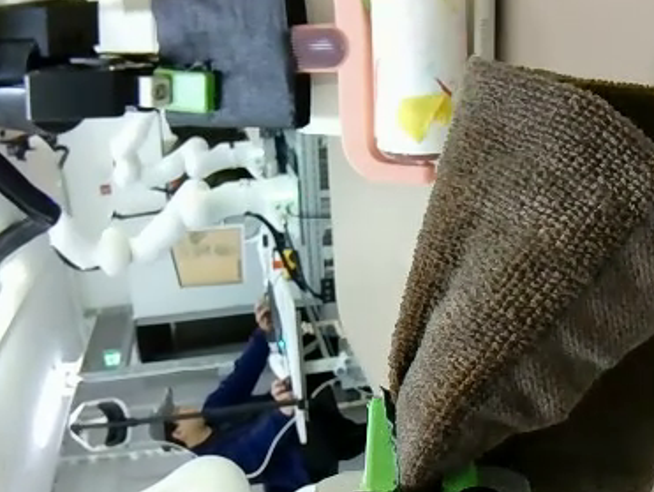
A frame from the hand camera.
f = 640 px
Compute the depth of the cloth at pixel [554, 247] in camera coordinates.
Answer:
About 0.10 m.
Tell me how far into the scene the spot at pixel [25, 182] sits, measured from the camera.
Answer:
About 0.42 m.
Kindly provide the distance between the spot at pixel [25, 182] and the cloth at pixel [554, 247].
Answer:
About 0.40 m.
